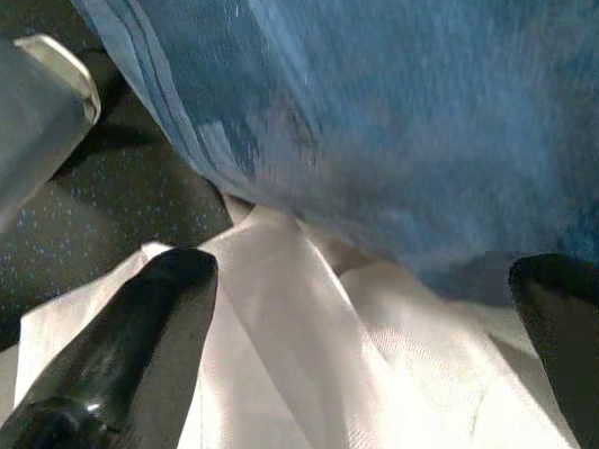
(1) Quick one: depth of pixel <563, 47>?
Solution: Approximately 2.8 in.
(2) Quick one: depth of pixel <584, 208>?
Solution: Approximately 3.6 in.
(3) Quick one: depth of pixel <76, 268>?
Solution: Approximately 25.2 in.
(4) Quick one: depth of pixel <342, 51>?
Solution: Approximately 4.0 in.
